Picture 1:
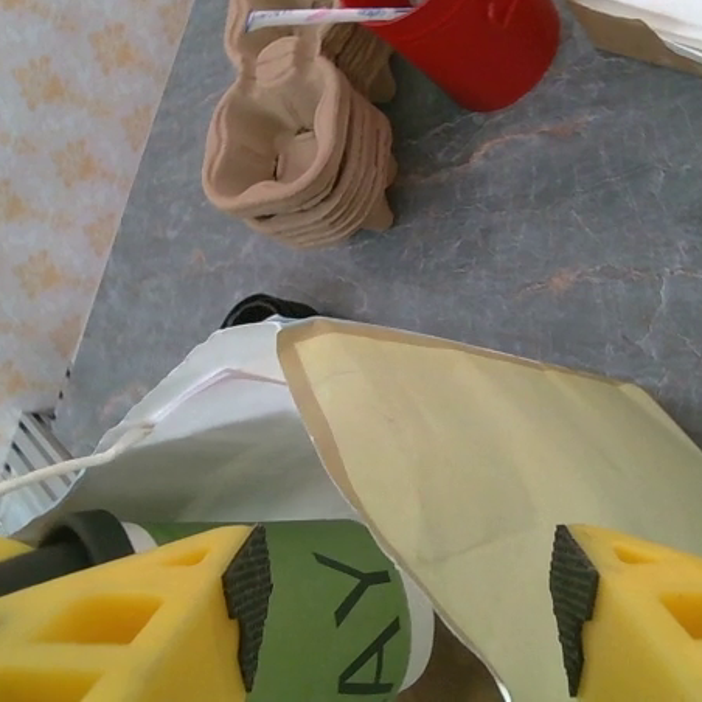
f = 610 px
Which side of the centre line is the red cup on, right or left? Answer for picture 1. right
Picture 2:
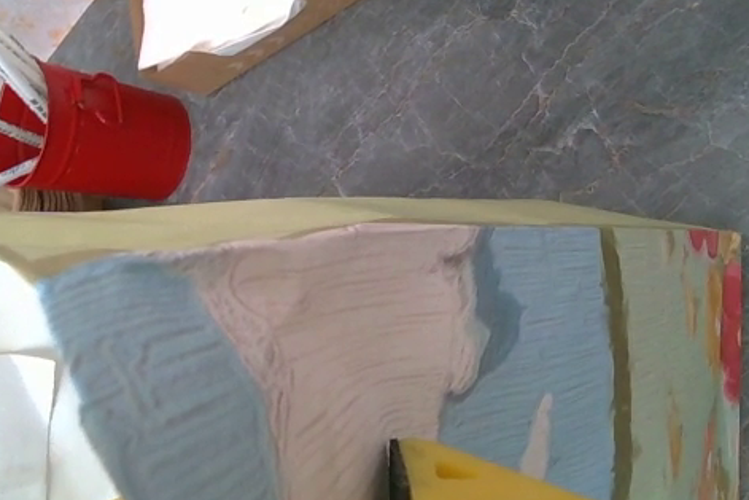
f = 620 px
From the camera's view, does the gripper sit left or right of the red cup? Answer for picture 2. right
